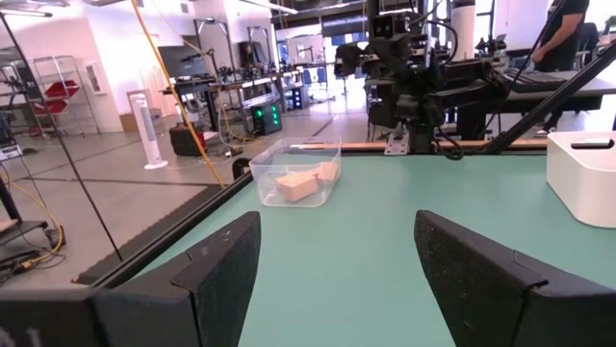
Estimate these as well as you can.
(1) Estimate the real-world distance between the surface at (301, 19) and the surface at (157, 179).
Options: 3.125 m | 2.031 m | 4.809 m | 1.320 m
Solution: 3.125 m
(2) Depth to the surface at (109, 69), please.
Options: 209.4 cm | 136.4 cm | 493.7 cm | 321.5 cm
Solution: 493.7 cm
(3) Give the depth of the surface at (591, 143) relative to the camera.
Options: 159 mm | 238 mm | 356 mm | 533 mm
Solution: 533 mm
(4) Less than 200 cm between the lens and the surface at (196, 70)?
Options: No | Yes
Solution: No
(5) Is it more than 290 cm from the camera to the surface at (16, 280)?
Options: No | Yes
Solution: No
